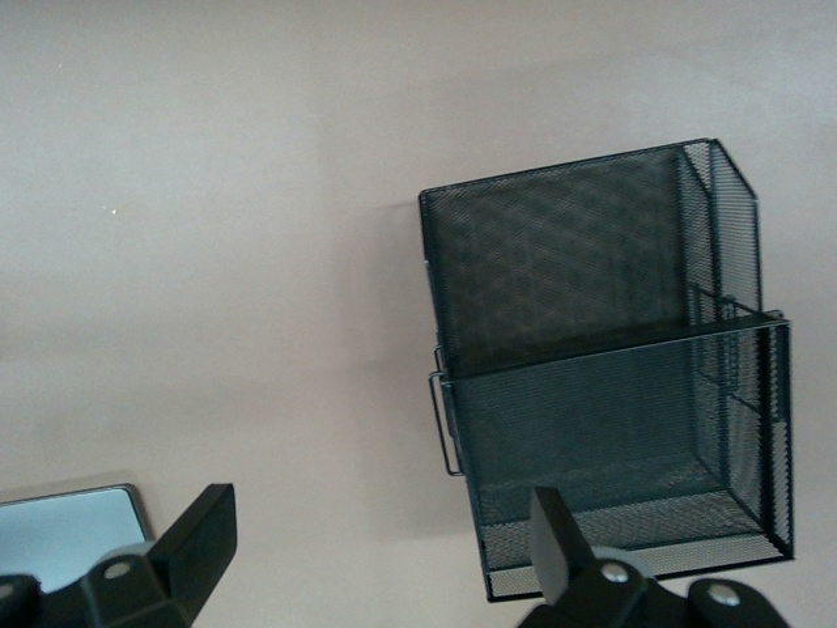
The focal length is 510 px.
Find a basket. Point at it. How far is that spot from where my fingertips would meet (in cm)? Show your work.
Where the fingertips would meet: pixel (388, 500), depth: about 16.4 cm
Basket: pixel (615, 372), depth: about 52.0 cm
Ahead = object depth - fingertip depth = 52.0 - 16.4 = 35.6 cm
Right of the fingertips: about 21.0 cm
Down from the fingertips: about -0.2 cm
Distance = sqrt(ahead^2 + right^2 + down^2) = sqrt(35.6^2 + 21.0^2 + (-0.2)^2) = 41.3 cm
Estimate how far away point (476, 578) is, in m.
0.59
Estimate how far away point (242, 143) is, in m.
0.48
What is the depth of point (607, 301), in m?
0.51
